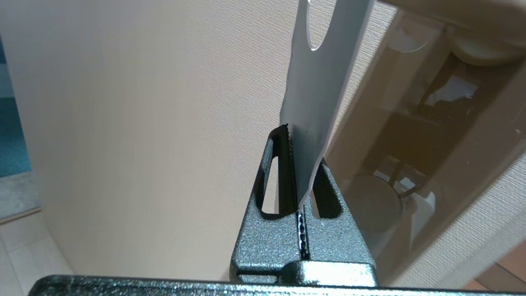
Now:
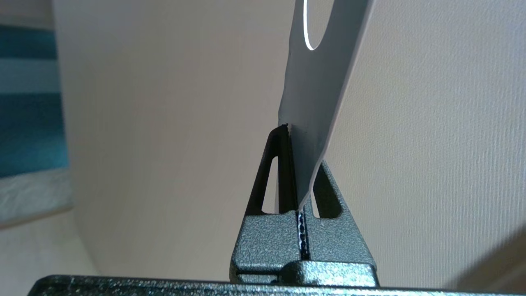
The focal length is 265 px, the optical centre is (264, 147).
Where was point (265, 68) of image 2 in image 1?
[164, 56]
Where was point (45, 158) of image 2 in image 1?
[8, 164]
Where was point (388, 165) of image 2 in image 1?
[248, 125]
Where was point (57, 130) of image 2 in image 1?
[20, 135]
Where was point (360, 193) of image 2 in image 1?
[236, 150]
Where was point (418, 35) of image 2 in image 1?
[246, 23]
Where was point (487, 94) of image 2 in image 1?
[288, 64]
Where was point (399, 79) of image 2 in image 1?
[242, 58]
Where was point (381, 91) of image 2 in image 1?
[234, 68]
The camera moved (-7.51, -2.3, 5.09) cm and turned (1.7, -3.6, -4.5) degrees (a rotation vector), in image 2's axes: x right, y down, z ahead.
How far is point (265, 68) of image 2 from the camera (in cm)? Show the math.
In image 1: (164, 56)
Lens distortion: small
With the camera's turn undone = (164, 56) rotated by (-1.7, 3.6, 4.5) degrees = (190, 60)
Disparity in x = 190 - 265 = -75 px
Pixels from centre = 190 - 264 = -74 px
Depth = (focal length · move right - pixels from centre · move ahead) / disparity = (265 · (-7.51) - (-74) · 5.09) / (-75) = (-1990.15 - (-376.66)) / (-75) = -1613.49 / (-75) = 21.5 cm
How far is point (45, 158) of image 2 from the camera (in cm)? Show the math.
In image 1: (8, 164)
Lens distortion: small
With the camera's turn undone = (8, 164) rotated by (-1.7, 3.6, 4.5) degrees = (37, 152)
Disparity in x = 37 - 45 = -8 px, too small to triangulate
Estimated depth ≈ 113.7 cm
